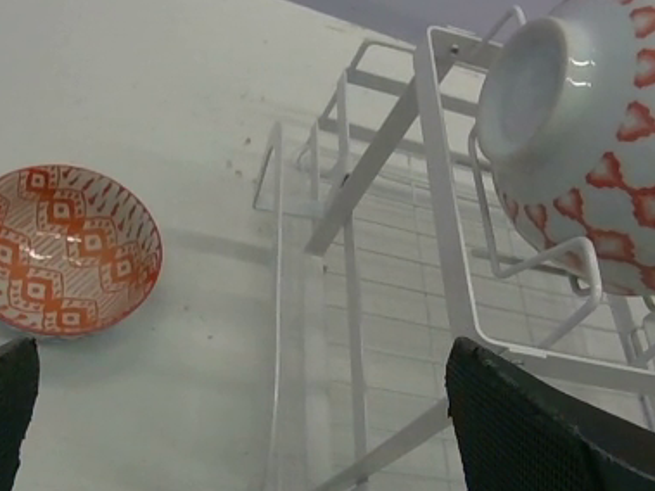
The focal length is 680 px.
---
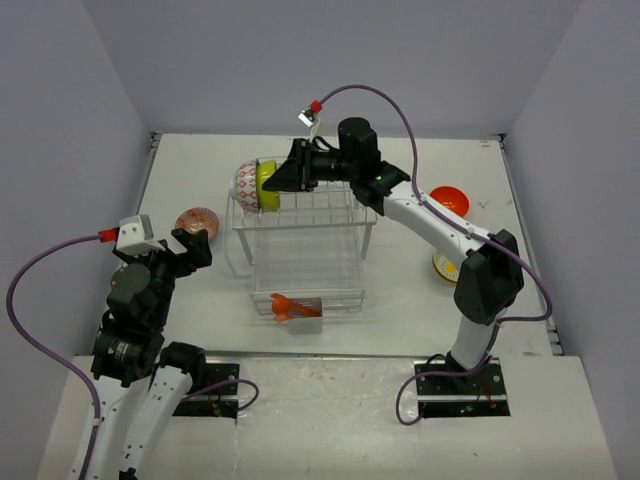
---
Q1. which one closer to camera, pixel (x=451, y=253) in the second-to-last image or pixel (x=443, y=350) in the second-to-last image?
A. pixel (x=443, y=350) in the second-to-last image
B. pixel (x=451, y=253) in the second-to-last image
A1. B

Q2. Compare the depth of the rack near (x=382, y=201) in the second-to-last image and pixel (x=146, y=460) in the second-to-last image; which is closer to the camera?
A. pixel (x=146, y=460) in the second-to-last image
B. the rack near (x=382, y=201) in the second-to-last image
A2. A

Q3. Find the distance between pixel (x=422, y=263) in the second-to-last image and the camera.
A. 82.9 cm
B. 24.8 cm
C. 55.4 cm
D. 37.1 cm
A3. C

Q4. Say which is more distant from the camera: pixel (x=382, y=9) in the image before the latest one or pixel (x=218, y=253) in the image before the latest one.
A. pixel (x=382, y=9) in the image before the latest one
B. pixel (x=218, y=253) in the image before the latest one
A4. A

